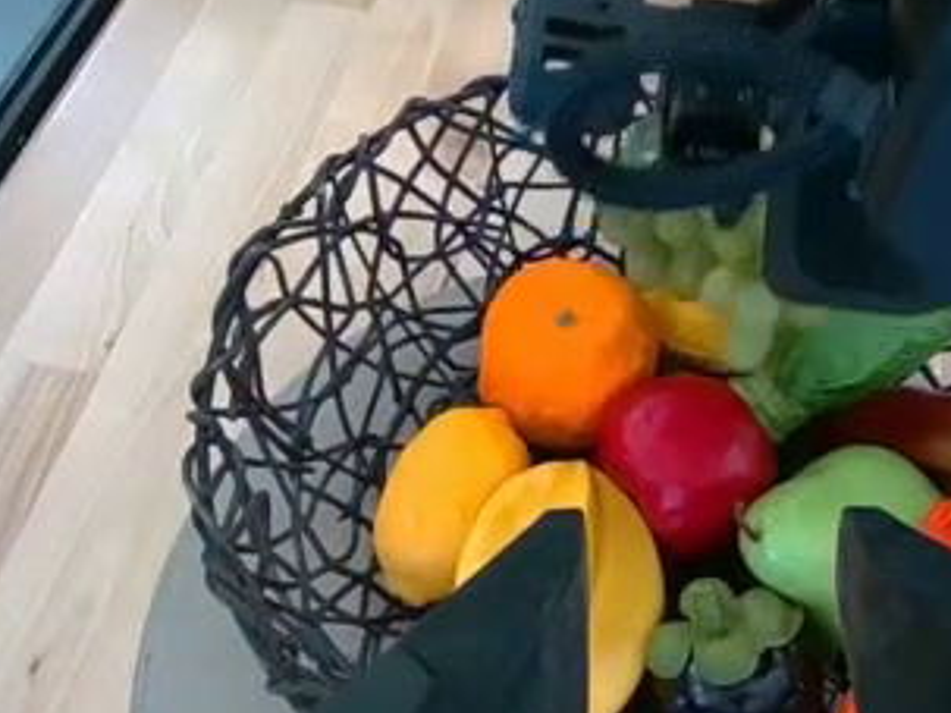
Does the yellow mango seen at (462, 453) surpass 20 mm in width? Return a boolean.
true
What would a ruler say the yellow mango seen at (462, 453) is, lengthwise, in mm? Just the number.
77
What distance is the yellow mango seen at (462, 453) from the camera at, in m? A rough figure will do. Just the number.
0.38
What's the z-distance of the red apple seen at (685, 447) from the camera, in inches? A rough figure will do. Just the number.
15
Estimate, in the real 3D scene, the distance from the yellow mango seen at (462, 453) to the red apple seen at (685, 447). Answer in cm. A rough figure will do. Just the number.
8
